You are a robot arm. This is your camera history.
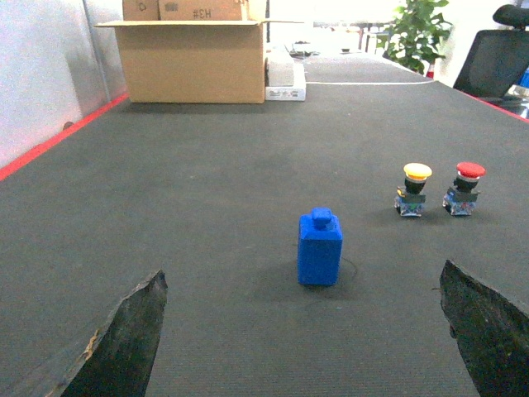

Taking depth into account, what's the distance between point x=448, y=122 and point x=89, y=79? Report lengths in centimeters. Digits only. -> 109.3
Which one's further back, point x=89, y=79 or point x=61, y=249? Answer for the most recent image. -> point x=89, y=79
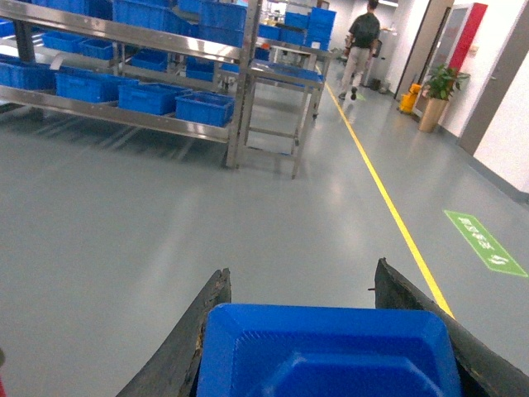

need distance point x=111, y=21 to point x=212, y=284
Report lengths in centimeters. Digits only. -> 246.9
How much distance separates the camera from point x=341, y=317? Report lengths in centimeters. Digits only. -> 6.4
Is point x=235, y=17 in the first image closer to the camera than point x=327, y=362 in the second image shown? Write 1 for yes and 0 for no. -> 0
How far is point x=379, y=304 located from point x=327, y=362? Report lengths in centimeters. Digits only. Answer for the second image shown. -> 3.7
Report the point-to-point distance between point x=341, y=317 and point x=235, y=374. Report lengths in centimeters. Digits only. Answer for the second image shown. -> 2.2
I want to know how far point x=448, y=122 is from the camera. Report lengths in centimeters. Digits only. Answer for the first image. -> 96.0
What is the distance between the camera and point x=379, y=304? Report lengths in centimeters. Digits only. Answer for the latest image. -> 9.0
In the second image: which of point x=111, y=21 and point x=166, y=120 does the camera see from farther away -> point x=166, y=120
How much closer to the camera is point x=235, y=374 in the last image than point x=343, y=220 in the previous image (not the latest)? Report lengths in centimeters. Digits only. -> 45.4
